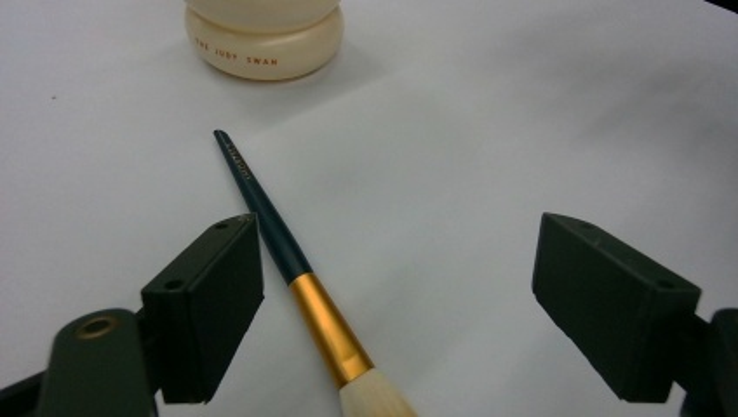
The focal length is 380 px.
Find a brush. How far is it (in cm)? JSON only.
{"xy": [300, 275], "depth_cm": 15.7}
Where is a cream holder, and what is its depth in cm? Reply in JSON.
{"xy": [265, 39], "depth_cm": 21.6}
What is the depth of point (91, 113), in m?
0.210
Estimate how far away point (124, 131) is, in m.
0.205
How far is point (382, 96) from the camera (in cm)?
25.0
